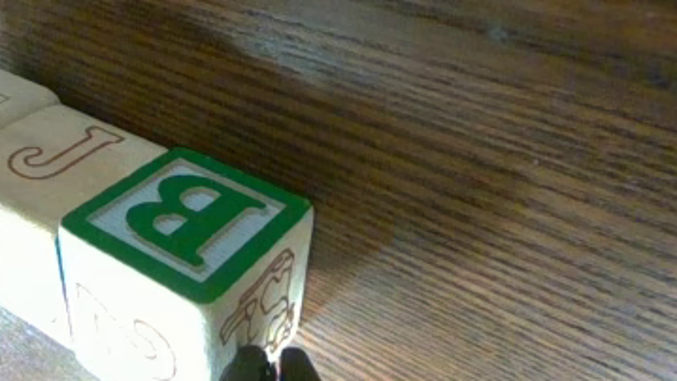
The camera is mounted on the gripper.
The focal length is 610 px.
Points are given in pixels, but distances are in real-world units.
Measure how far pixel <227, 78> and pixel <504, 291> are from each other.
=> 5.4 cm
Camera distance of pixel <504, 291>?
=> 9.1 cm
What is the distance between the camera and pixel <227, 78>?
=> 9.9 cm
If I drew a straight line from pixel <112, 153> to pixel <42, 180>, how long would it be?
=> 1.3 cm
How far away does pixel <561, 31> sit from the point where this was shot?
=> 7.2 cm
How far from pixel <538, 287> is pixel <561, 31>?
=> 3.6 cm
